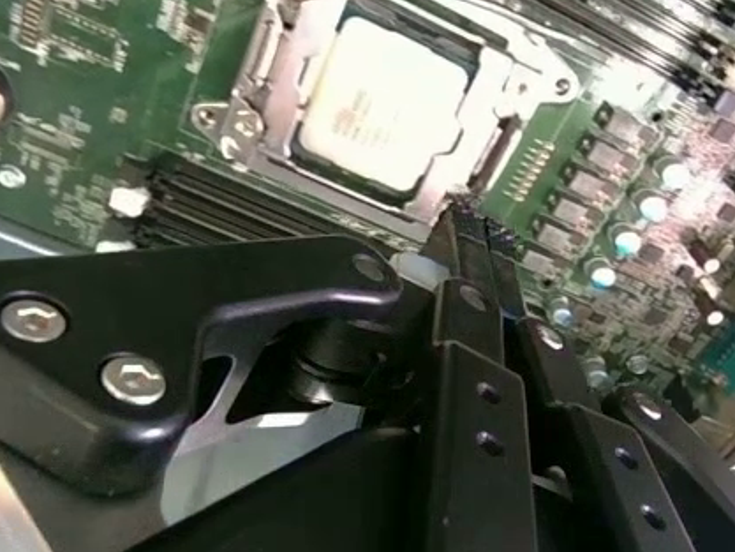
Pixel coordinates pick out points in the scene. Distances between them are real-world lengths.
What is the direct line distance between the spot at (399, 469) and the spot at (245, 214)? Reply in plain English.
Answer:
roughly 0.166 meters
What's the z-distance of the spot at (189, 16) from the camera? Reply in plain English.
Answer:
It's 0.207 meters away.
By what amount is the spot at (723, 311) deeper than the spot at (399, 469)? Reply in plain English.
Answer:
0.165 meters more distance.
